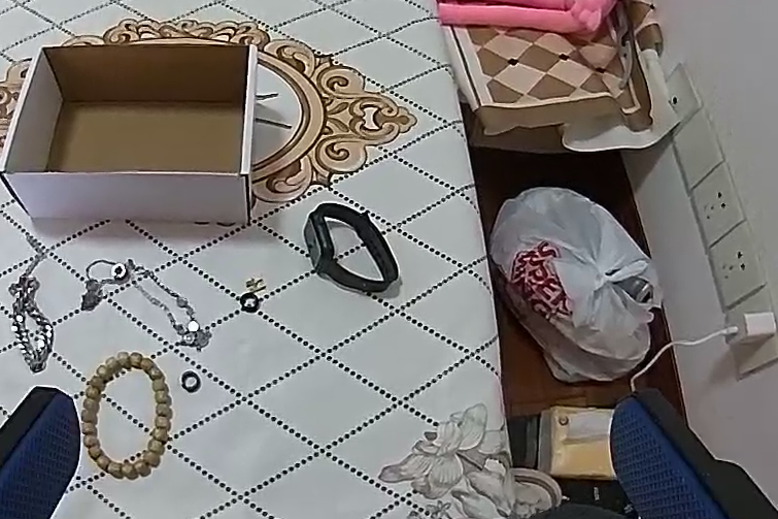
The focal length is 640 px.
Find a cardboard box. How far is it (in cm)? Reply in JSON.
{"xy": [145, 127], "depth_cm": 50.6}
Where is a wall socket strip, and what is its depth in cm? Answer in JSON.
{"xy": [730, 242], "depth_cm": 71.9}
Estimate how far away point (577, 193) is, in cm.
91.8
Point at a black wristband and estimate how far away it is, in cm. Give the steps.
Pixel: (317, 238)
Endpoints: (306, 225), (398, 272)
Span in pixels = √((398 - 306)² + (272 - 225)²) = 103 px
Physical span ≈ 7.5 cm
Depth = focal length · physical span / span in pixels = 640 · 7.5 / 103 = 46.6 cm
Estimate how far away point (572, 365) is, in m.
0.85
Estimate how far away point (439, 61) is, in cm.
57.6
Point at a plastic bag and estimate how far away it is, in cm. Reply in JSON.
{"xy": [581, 285], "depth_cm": 76.8}
